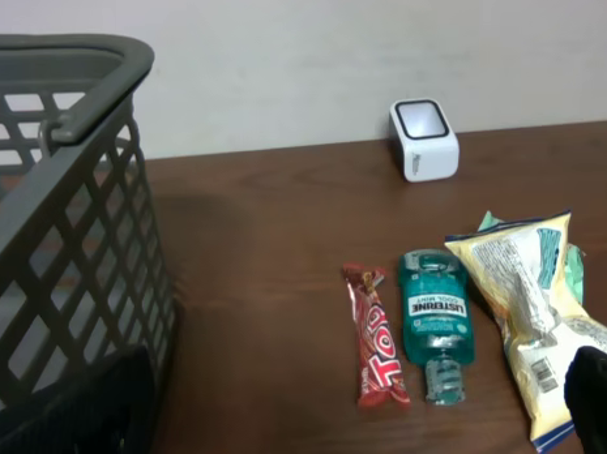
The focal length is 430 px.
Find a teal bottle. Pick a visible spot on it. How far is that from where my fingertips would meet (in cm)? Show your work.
Where the fingertips would meet: at (352, 369), depth ≈ 9.5 cm
Teal bottle: at (439, 345), depth ≈ 39.2 cm
Forward = object depth - fingertip depth = 39.2 - 9.5 = 29.7 cm
Right of the fingertips ≈ 7.7 cm
Down from the fingertips ≈ 8.2 cm
Total distance = √(forward² + right² + down²) = √(29.7² + 7.7² + 8.2²) = 31.8 cm
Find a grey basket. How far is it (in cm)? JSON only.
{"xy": [50, 253], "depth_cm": 20.9}
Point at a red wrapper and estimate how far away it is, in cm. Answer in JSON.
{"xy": [381, 386], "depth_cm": 37.1}
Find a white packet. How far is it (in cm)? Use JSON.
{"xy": [512, 257], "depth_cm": 39.4}
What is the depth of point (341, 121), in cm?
73.6
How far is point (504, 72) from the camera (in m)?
0.735
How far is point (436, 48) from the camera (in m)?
0.689
